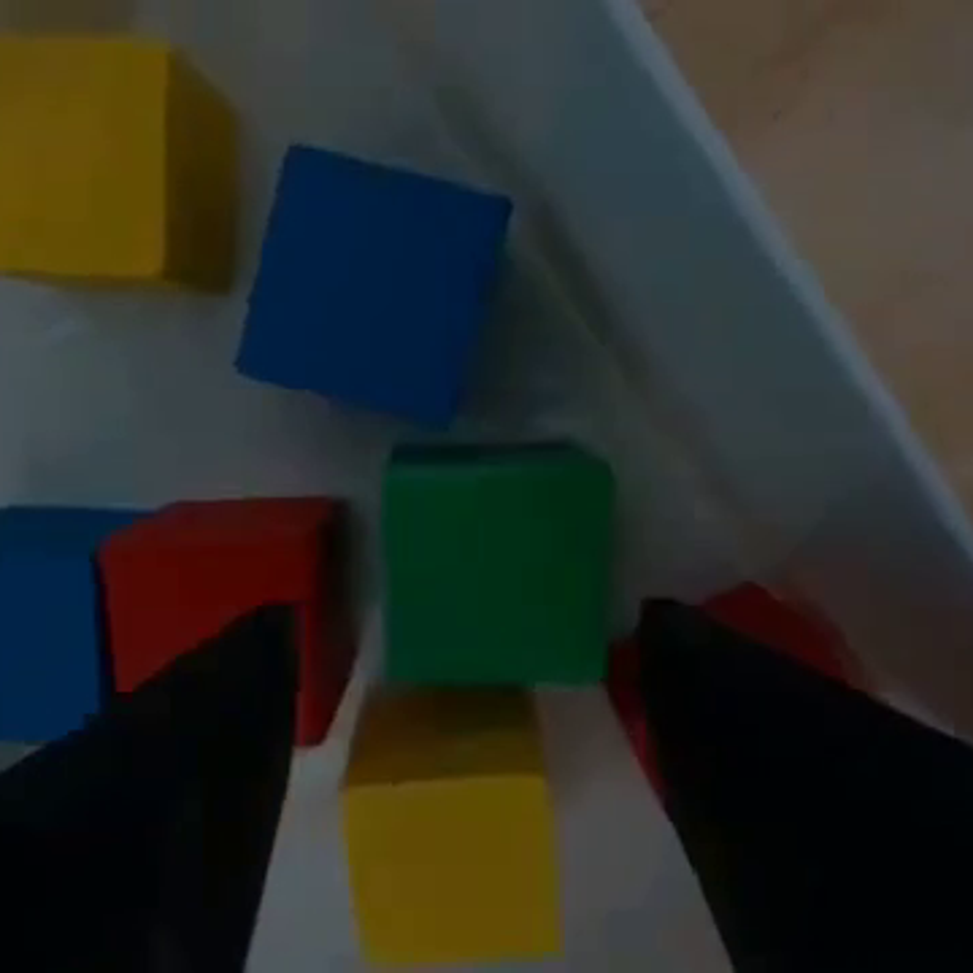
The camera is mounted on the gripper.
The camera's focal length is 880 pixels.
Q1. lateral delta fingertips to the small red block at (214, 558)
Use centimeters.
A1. left: 3.6 cm

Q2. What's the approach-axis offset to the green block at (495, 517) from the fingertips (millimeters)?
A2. 14 mm

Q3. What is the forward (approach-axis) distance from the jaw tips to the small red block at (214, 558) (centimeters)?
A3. 1.7 cm

